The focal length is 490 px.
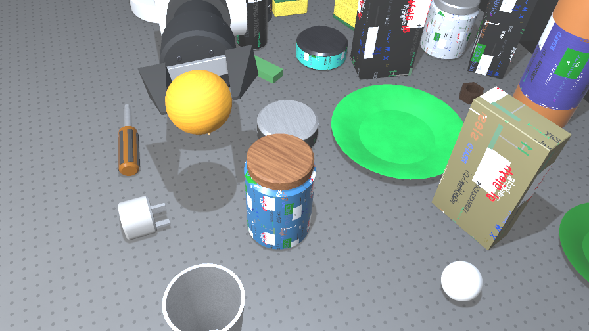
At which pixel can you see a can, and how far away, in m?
(288,121), 0.669 m

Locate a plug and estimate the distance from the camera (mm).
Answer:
[140,217], 548 mm

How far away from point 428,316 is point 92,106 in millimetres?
545

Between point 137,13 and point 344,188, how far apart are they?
20.28 inches

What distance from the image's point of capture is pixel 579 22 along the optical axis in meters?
0.61

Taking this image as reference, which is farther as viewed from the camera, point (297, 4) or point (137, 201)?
point (297, 4)

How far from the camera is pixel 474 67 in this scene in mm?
808

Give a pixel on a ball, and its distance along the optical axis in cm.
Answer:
(461,281), 51.1 cm

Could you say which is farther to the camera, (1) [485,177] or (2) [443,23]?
(2) [443,23]

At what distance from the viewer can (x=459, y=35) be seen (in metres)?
0.80

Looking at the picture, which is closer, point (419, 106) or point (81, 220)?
point (81, 220)

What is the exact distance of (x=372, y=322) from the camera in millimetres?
518

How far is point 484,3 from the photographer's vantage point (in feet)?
4.25

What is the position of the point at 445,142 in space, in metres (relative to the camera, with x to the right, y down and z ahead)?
(0.212, -0.033, 0.690)

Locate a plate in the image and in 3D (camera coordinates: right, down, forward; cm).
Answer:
(396,131), at (14.8, -5.0, 70.9)

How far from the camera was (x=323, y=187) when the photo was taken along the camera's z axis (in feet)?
2.10

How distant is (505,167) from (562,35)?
24.8 cm

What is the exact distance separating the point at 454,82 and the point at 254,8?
0.34 m

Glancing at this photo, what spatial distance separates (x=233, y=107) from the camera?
28.95 inches

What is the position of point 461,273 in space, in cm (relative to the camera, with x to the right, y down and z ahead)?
(17.6, 11.3, 51.4)

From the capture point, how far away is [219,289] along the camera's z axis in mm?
450
